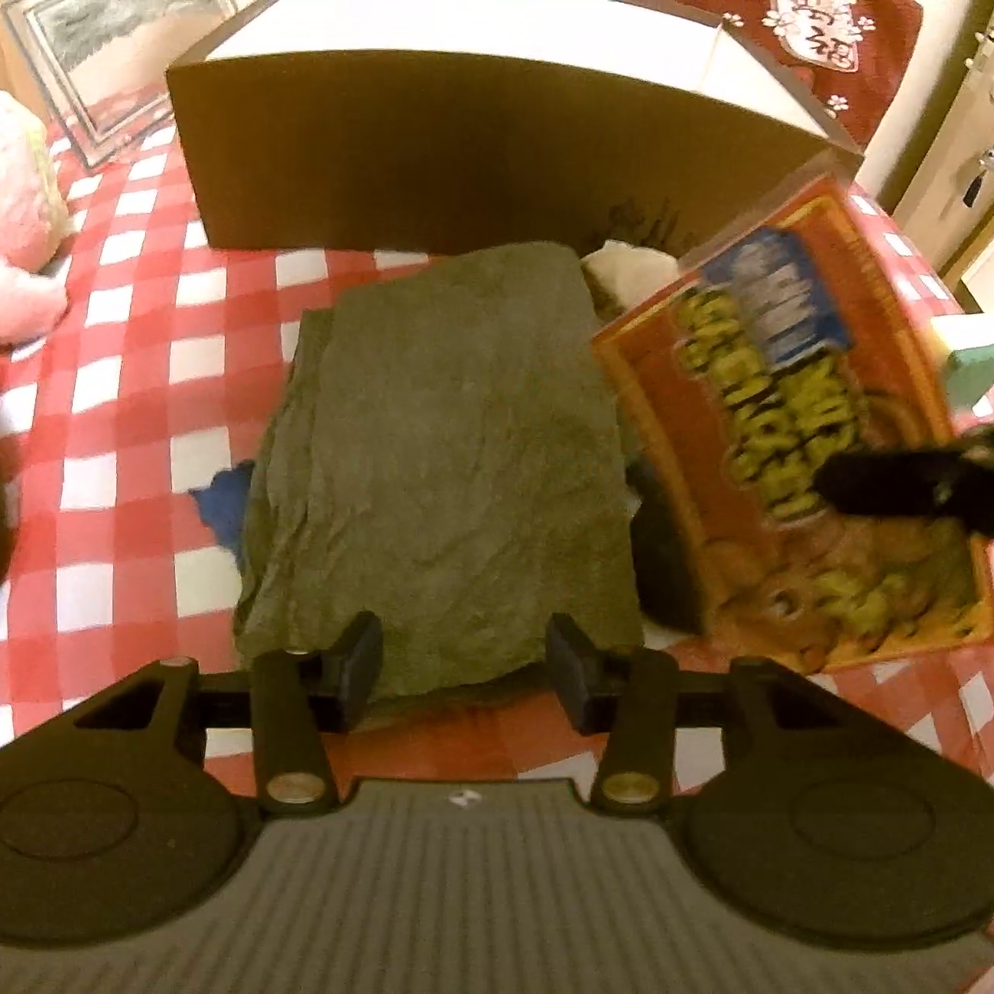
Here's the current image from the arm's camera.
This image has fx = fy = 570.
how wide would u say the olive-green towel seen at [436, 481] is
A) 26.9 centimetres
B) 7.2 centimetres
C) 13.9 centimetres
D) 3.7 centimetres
C
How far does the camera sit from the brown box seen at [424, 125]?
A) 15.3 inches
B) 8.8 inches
B
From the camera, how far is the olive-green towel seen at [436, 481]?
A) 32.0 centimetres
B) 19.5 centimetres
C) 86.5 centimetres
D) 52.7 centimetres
B
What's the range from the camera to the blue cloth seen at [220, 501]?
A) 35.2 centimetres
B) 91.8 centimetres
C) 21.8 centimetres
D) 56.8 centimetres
C
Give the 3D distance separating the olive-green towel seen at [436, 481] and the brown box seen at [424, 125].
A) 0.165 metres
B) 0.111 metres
A
